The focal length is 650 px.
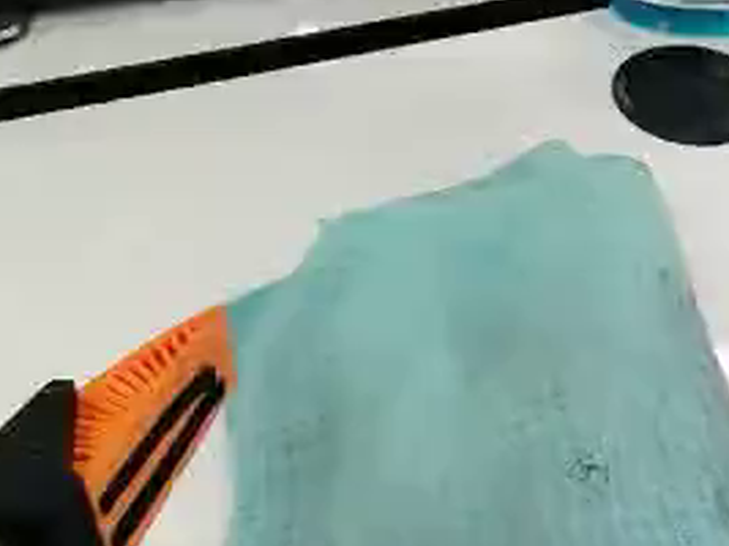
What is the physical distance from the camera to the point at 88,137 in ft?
1.32

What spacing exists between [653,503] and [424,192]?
0.601 feet

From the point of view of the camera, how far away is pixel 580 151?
1.093 ft

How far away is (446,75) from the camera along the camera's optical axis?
15.23 inches

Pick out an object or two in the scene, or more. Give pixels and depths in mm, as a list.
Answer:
- green towel (522, 509): 216 mm
- black disc (692, 94): 340 mm

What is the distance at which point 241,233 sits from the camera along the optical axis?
1.118ft

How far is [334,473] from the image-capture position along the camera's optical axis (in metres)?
0.24

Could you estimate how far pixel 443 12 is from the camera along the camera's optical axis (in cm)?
41.9

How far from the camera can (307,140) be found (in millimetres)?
371

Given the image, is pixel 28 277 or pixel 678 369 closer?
pixel 678 369

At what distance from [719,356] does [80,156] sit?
1.141 ft

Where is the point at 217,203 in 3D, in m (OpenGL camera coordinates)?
(-0.075, 0.038, -0.355)

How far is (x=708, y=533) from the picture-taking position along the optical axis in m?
0.20

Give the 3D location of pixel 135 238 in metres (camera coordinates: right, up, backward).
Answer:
(-0.112, 0.020, -0.350)

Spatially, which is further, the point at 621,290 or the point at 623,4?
the point at 623,4

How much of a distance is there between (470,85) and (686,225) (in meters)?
0.15

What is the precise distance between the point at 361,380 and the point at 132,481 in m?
0.12

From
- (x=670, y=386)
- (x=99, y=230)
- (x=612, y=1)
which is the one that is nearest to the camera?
(x=670, y=386)
